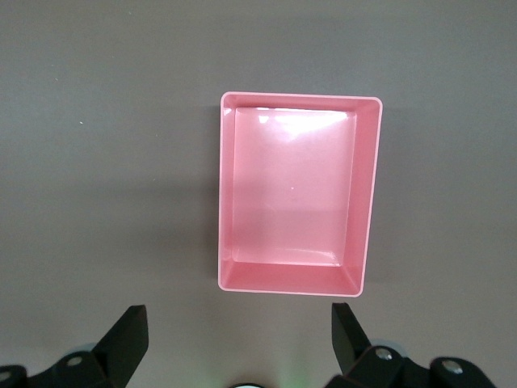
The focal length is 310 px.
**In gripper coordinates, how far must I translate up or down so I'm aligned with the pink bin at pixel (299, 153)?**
3.5 inches up

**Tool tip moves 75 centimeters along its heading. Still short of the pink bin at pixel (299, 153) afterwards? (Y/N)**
N

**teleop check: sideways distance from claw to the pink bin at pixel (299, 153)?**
3.4 inches right

